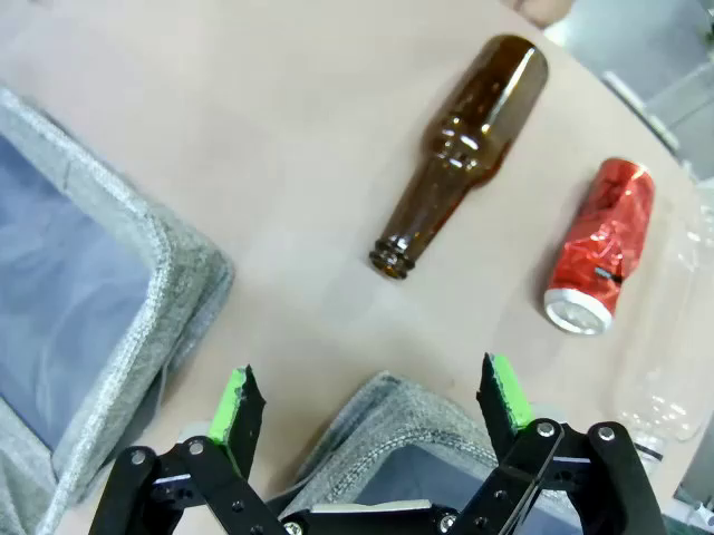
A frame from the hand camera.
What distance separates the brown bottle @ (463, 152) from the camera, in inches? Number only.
8.9

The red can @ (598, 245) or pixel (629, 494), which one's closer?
pixel (629, 494)

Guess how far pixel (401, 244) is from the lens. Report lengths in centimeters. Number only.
22.5

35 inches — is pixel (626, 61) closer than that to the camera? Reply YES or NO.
NO

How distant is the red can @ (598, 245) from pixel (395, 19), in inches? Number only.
9.0

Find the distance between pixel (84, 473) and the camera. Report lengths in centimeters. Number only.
15.0

